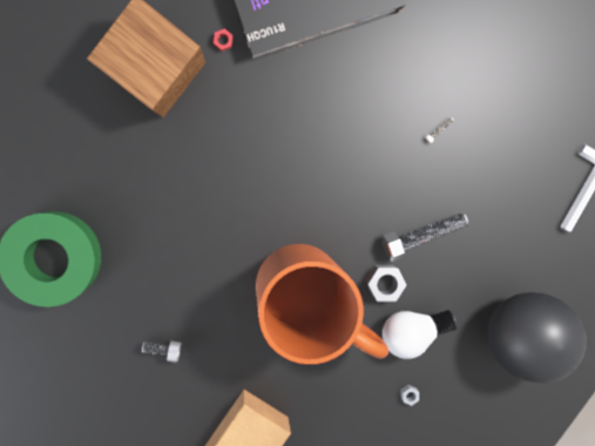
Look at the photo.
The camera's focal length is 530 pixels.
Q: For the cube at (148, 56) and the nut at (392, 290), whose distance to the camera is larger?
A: The nut is further away.
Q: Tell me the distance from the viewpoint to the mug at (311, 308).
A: Close to 16.3in.
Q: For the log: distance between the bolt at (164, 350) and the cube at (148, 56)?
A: Best guess: 8.4in.
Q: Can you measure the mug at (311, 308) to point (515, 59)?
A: It comes to 9.8in.
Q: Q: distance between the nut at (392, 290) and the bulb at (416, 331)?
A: They're about 1.5in apart.
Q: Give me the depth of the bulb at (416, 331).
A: The depth is 15.5in.
